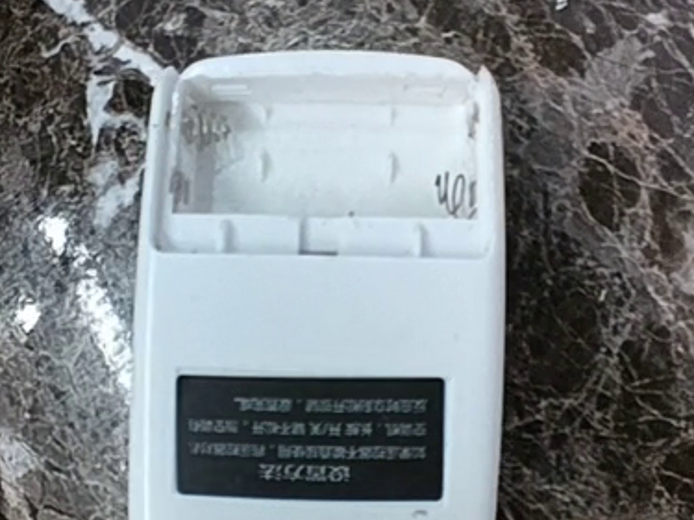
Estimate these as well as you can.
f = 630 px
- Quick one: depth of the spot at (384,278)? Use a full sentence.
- The range from the camera to the spot at (384,278) is 3.4 inches.
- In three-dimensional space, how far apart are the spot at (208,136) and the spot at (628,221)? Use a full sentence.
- The straight-line distance between the spot at (208,136) and the spot at (628,221) is 3.6 inches.
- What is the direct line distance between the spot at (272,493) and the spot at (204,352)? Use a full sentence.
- As the crow flies, the spot at (272,493) to the spot at (204,352) is 0.8 inches.
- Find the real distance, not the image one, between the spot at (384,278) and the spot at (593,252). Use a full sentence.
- The actual distance between the spot at (384,278) and the spot at (593,252) is close to 2.7 inches.
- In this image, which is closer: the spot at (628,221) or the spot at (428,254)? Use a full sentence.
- Checking the spot at (628,221) against the spot at (428,254), the one with less depth is the spot at (428,254).
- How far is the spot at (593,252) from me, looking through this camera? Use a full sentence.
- Measured from the camera, the spot at (593,252) is 5.2 inches away.
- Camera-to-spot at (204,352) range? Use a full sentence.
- From the viewpoint of this photo, the spot at (204,352) is 3.4 inches away.
